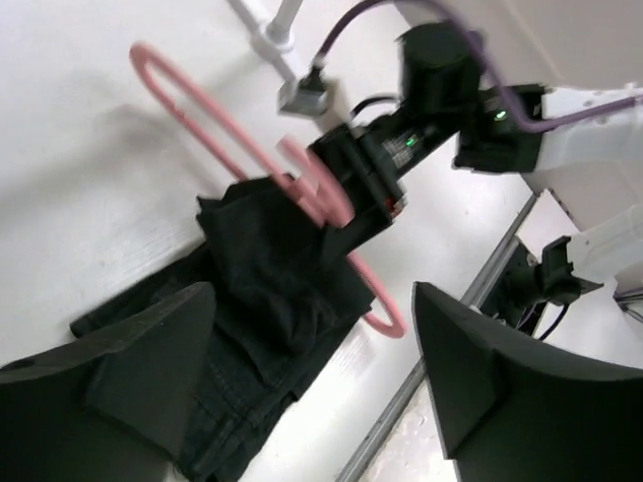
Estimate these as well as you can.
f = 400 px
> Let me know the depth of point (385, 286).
Measured from the camera, point (385, 286) is 55.8 cm away.
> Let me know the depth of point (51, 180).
Measured from the camera, point (51, 180) is 39.8 cm away.
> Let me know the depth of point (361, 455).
Measured from the camera, point (361, 455) is 46.0 cm away.
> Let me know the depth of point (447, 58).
Measured from the camera, point (447, 58) is 32.7 cm away.
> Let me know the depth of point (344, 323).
Measured from the camera, point (344, 323) is 46.1 cm away.
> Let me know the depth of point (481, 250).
Measured from the camera, point (481, 250) is 68.7 cm away.
